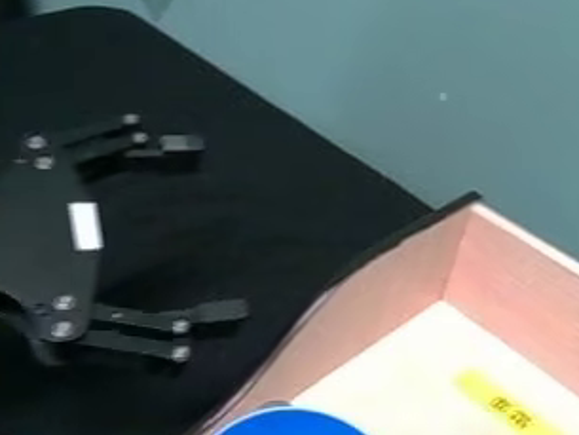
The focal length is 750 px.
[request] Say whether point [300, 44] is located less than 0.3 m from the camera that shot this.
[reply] No
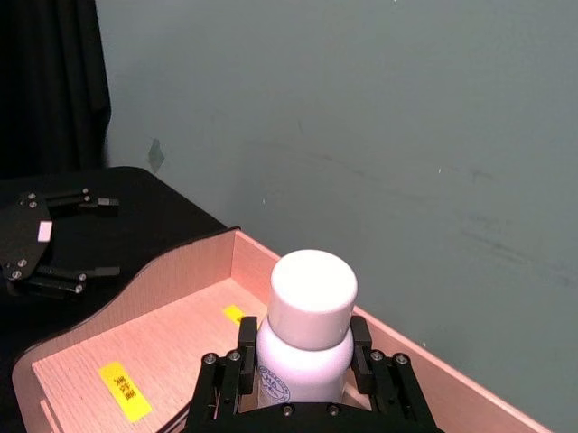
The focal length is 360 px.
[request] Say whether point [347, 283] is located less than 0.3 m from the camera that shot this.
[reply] Yes
